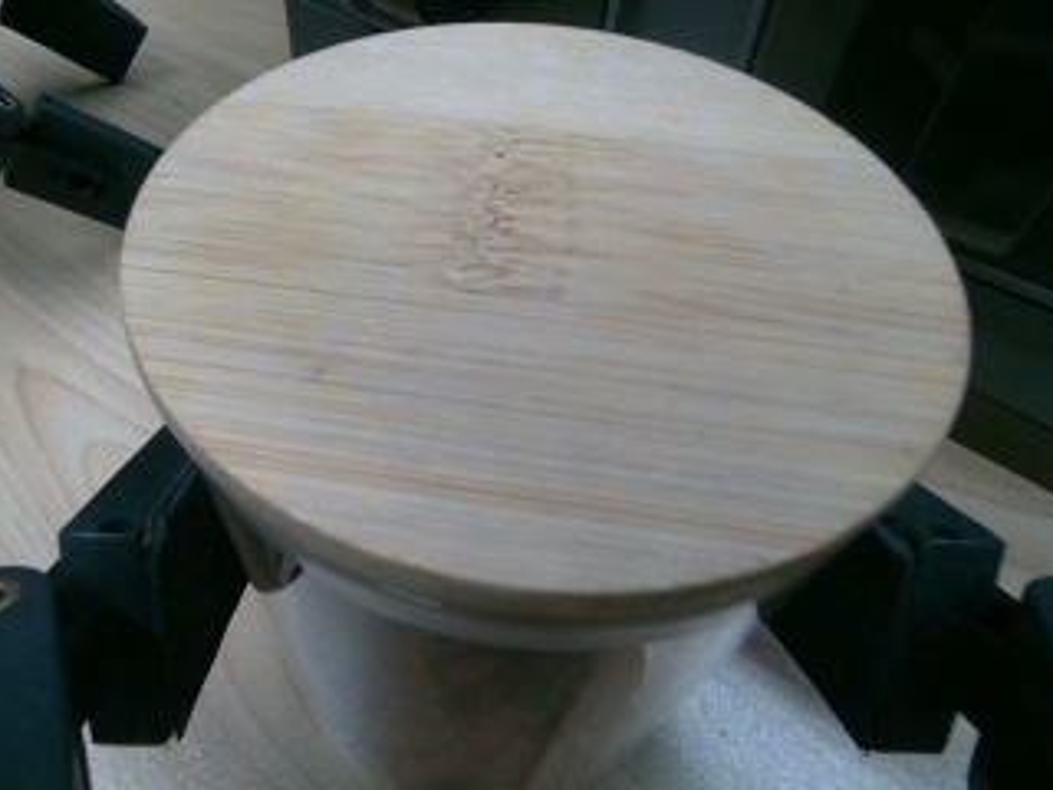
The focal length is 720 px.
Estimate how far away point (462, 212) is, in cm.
6.6
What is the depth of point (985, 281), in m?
0.12
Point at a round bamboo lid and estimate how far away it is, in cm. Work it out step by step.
Location: (541, 291)
Opposite edges: (127, 294), (964, 354)
Size in the image = sqrt((964 - 127)^2 + (354 - 294)^2) = 839 px
Real size: about 6.8 cm
Distance from the camera = focal length * real size / size in the image = 720 * 6.8 / 839 = 5.8 cm
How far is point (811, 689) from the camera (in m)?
0.12
